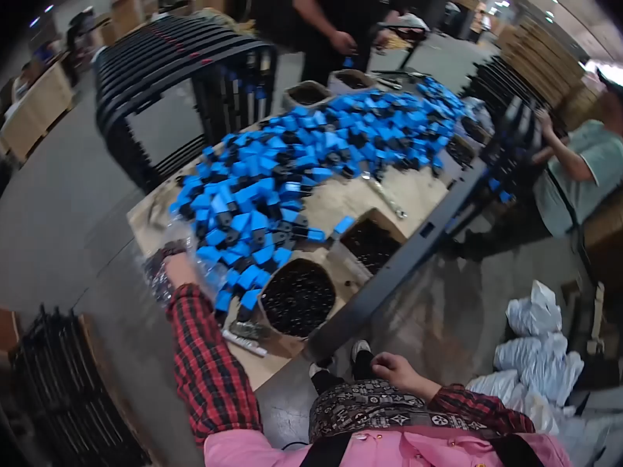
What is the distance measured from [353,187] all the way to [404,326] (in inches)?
38.58

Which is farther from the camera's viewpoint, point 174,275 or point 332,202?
point 332,202

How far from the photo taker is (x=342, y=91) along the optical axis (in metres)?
0.754

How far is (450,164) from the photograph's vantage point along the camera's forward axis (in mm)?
678

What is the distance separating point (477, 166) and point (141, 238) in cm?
79.1

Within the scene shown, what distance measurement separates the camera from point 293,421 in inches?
39.89

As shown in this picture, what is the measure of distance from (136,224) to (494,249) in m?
1.979

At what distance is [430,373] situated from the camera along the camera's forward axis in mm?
1201

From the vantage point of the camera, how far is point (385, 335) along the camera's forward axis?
3.975ft

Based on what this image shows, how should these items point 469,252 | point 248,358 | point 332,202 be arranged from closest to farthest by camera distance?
point 248,358, point 332,202, point 469,252

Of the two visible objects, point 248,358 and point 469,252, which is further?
point 469,252

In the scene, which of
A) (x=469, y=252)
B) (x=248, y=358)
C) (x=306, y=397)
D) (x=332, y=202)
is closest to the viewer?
(x=248, y=358)

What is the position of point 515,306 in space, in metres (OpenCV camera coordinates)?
(1.573, 0.541, 1.282)

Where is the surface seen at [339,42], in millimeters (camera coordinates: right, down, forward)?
(116, -897, 847)

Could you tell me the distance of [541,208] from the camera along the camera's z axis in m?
0.712

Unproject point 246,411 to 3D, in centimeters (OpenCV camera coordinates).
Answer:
(-8.1, 20.9, 21.8)

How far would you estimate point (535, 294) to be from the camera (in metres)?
1.094

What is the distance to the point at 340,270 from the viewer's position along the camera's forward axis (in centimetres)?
56.8

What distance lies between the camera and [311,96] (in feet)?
2.405

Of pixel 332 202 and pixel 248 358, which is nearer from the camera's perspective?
pixel 248 358

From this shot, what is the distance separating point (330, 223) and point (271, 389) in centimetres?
116.9

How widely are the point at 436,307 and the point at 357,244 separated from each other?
3.466 feet

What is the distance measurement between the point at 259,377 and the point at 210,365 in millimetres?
247
